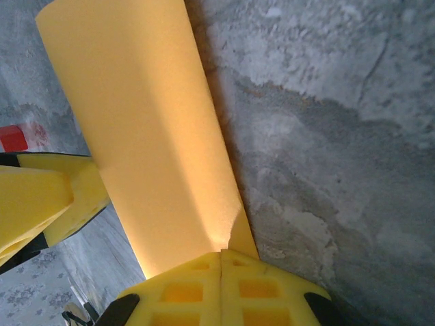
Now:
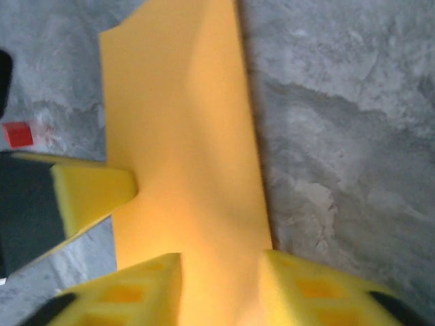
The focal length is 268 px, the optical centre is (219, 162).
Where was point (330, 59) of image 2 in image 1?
[316, 49]
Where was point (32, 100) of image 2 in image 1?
[18, 103]
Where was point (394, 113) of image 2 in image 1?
[414, 125]
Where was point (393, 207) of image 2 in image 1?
[414, 254]
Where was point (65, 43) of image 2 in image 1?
[33, 41]
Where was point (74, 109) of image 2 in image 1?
[54, 113]
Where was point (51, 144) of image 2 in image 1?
[42, 149]
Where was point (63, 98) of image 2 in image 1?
[42, 101]
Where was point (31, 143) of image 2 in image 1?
[26, 147]
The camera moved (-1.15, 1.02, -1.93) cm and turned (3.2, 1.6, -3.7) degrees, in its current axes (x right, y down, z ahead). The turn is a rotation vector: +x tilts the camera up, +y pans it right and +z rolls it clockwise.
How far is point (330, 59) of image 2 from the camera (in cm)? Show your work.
Match in image 1: (316, 49)
Lens distortion: small
With the camera's turn undone = (316, 49) rotated by (-3.2, -1.6, 3.7) degrees = (312, 73)
Shift in x = 312 - 330 = -18 px
Pixels from centre = 312 - 219 = 93 px
Depth = (focal length * move right - pixels from centre * move ahead) / shift = (268 * (-1.15) - 93 * (-1.93)) / (-18) = (-308.2 - (-179.49)) / (-18) = -128.71 / (-18) = 7.2 cm
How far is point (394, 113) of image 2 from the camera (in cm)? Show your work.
Match in image 1: (414, 125)
Lens distortion: small
With the camera's turn undone = (414, 125) rotated by (-3.2, -1.6, 3.7) degrees = (403, 153)
Shift in y = 153 - 113 = 40 px
Pixels from centre = 153 - 162 = -9 px
Depth = (focal length * move down - pixels from centre * move ahead) / shift = (268 * 1.02 - (-9) * (-1.93)) / 40 = (273.36 - 17.37) / 40 = 255.99 / 40 = 6.4 cm
